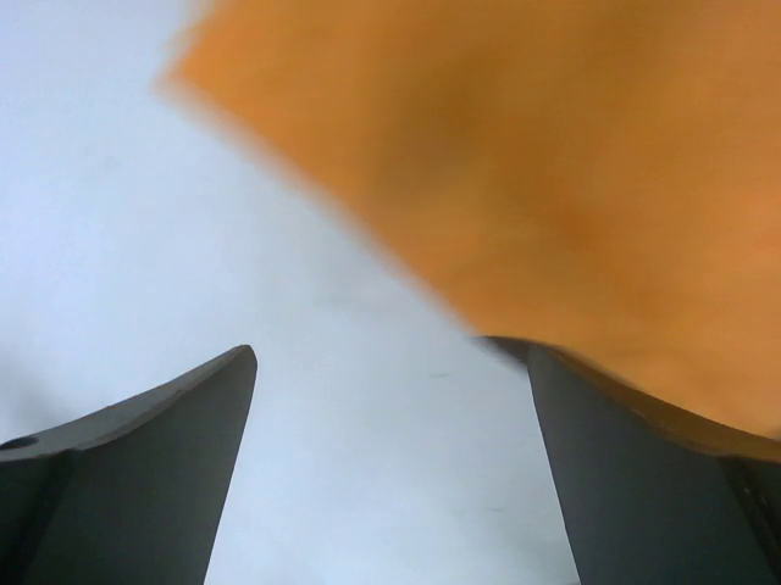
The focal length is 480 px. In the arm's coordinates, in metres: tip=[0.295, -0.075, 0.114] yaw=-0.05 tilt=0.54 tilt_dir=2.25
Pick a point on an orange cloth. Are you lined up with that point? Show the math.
Orange cloth: at (565, 159)
Spot straight below the gripper: (455, 261)
Error right in the image ≈ 0.041 m
Error up in the image ≈ 0.050 m
Image right, in the arm's axes = (cos(yaw), sin(yaw)) = (cos(-0.05), sin(-0.05)) = (0.999, -0.050)
Image up, in the arm's axes = (-sin(yaw), cos(yaw)) = (0.050, 0.999)
Move = error right × image right + error up × image up = 0.041 × (0.999, -0.050) + 0.050 × (0.050, 0.999) = (0.043, 0.048) m
Goal = tip + move = (0.295, -0.075) + (0.043, 0.048) = (0.338, -0.027) m
Length of the move = √(0.043² + 0.048²) = 0.064 m
Lined up (within 0.02 m)? 0.064 ≥ 0.02, so no
